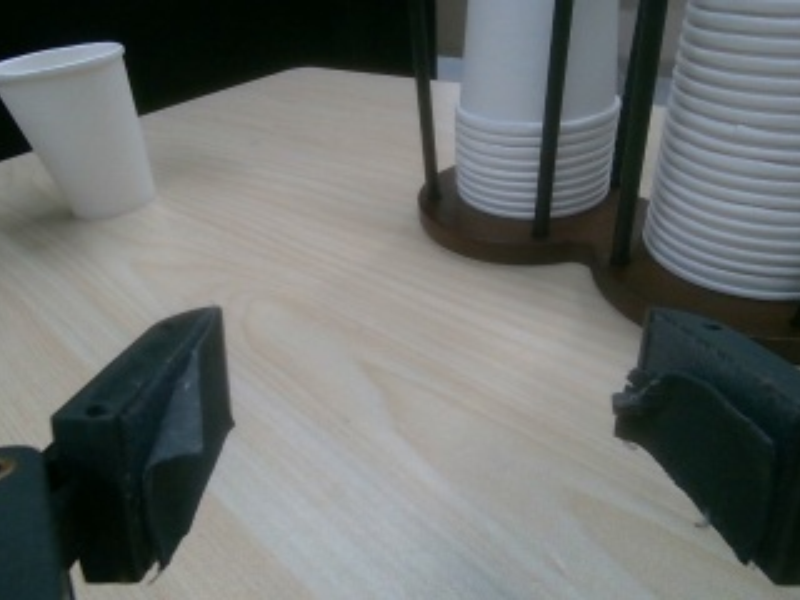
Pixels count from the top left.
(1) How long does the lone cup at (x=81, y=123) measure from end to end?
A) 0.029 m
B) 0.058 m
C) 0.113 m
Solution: C)
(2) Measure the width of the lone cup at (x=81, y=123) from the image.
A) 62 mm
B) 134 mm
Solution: A)
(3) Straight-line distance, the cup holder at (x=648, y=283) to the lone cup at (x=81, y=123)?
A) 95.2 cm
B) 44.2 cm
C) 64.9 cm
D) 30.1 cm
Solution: D)
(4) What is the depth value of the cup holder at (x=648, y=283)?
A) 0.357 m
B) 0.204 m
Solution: B)
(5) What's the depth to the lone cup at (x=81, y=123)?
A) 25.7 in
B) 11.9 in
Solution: B)
